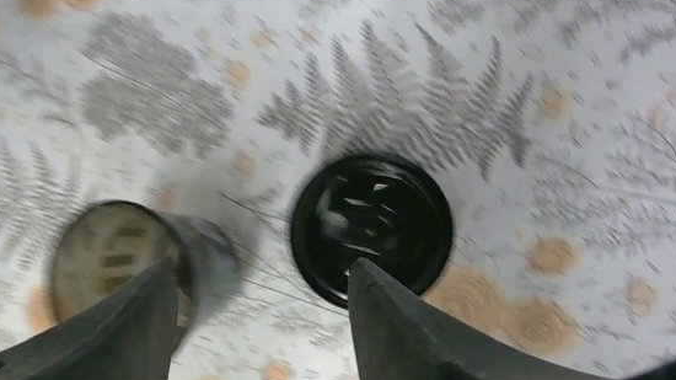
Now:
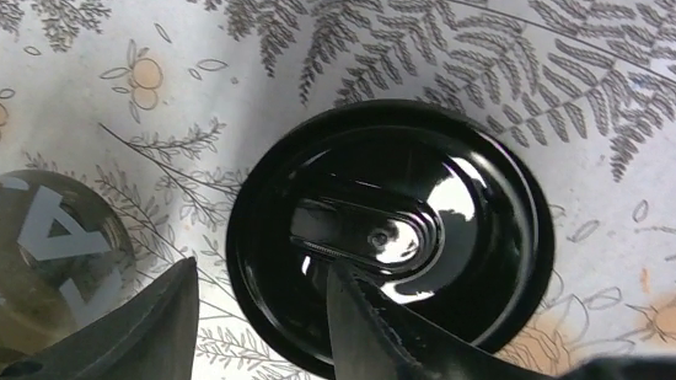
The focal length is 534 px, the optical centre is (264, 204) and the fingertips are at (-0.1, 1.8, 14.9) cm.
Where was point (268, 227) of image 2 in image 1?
[308, 231]
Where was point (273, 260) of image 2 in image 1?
[315, 250]
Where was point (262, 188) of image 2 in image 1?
[303, 213]
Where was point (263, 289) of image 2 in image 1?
[316, 271]
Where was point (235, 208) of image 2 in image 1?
[291, 229]
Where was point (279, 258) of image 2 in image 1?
[318, 249]
